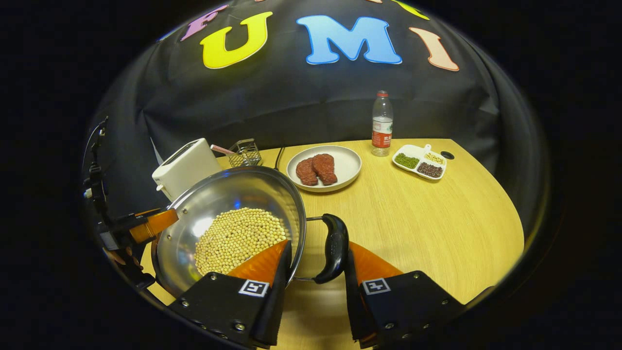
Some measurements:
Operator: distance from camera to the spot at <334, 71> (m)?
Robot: 0.402 m
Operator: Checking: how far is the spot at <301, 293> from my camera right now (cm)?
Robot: 17.8 cm
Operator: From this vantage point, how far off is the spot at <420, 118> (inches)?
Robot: 18.0 in
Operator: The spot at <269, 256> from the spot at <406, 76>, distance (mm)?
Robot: 664 mm
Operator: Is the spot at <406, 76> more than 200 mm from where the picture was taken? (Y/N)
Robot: Y
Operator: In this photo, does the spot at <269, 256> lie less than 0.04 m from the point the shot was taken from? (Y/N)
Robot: N
